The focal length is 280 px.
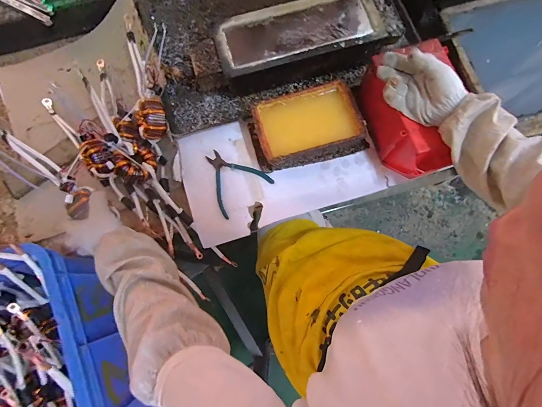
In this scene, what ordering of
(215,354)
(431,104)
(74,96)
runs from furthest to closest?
1. (74,96)
2. (431,104)
3. (215,354)

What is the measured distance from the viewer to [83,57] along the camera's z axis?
2.272ft

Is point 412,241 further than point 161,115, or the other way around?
point 412,241

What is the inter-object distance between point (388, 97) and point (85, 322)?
64.1cm

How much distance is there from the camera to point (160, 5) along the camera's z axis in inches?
27.42

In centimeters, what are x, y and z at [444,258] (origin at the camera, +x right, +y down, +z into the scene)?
(80.7, 25.4, 129.5)

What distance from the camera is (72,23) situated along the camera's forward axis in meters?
0.675

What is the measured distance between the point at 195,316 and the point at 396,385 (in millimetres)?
260

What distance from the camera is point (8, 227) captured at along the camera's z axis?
23.72 inches

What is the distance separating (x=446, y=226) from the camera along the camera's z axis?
4.453 ft

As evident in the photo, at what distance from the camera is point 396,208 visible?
1383 mm

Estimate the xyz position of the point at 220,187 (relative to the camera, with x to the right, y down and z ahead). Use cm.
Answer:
(-10.6, -3.3, 58.8)

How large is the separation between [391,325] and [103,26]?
0.865 metres

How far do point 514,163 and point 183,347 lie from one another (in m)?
0.496

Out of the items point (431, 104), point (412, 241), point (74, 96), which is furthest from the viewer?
point (412, 241)

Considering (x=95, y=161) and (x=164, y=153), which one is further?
(x=164, y=153)

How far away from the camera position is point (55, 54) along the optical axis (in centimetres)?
68.6

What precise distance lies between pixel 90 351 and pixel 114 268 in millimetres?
168

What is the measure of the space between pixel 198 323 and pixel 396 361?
24.8 centimetres

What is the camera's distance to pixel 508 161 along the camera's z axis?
39.5 cm

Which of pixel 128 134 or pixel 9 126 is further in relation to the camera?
pixel 9 126

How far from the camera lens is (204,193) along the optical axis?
22.91 inches

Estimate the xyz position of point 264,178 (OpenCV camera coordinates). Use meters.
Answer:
(-0.013, -0.052, 0.586)
